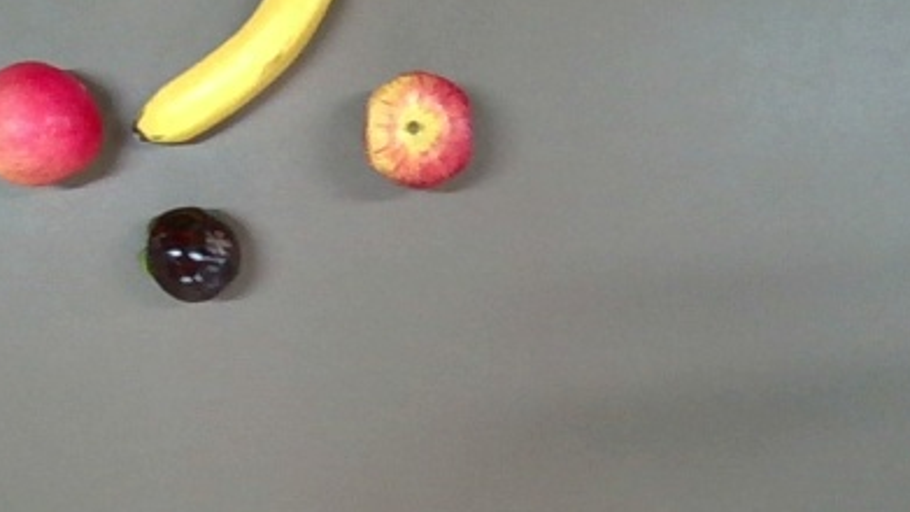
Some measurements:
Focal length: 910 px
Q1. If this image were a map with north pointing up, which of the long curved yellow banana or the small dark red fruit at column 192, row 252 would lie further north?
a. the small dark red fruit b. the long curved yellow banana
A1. b

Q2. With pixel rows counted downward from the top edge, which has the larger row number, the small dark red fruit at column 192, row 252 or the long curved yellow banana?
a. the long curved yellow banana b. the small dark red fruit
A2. b

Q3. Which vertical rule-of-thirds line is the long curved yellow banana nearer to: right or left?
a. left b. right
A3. a

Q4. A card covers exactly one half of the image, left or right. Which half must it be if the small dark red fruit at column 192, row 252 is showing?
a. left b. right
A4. b

